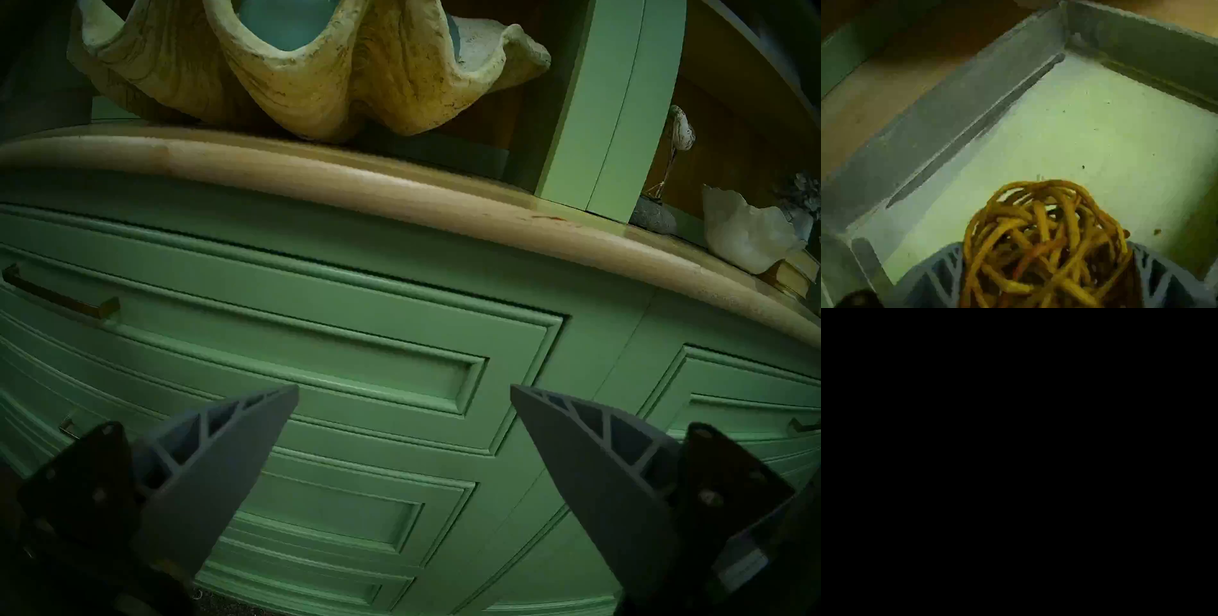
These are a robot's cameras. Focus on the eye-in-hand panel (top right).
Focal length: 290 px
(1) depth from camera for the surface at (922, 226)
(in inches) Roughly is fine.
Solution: 8
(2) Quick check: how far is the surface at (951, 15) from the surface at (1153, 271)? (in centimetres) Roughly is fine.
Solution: 40
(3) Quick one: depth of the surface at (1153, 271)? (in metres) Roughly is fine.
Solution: 0.09
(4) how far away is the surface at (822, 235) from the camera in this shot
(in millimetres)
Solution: 190
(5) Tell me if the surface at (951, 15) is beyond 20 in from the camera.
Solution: no
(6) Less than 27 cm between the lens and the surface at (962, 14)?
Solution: no
